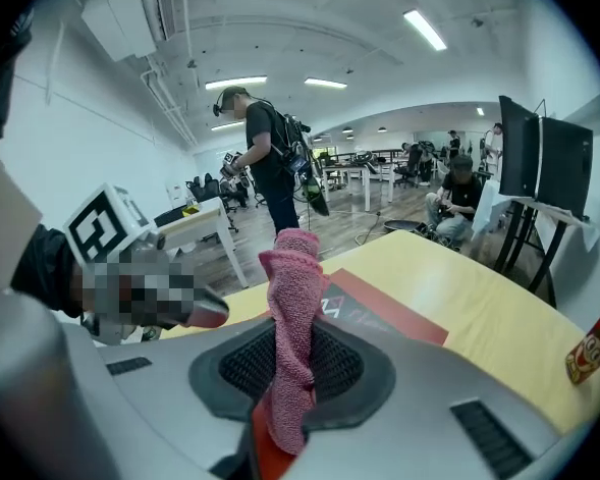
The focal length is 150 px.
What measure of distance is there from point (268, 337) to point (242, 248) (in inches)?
87.91

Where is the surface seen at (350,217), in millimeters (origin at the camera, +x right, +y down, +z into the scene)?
(806, -354, 2362)

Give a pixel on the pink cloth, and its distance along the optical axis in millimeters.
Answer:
[292, 318], 86 millimeters

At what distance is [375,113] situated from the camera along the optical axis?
3.58m

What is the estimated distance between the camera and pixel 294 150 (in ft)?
2.95

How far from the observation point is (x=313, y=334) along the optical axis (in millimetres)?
86

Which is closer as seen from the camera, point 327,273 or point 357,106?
point 327,273

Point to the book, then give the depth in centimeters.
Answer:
(381, 303), 16.9 centimeters

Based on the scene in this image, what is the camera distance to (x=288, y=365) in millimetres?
81

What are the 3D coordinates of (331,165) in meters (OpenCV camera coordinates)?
(0.660, -1.544, 2.985)

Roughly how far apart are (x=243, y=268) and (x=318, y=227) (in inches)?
46.36

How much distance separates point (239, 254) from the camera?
2028 millimetres

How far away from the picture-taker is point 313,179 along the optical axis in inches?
43.12

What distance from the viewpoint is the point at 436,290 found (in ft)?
0.66

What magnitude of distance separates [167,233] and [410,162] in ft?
15.08

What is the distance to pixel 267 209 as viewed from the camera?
3743mm

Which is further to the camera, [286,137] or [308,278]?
[286,137]

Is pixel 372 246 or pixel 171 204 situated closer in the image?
pixel 372 246

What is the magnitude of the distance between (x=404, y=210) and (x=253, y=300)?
9.027ft
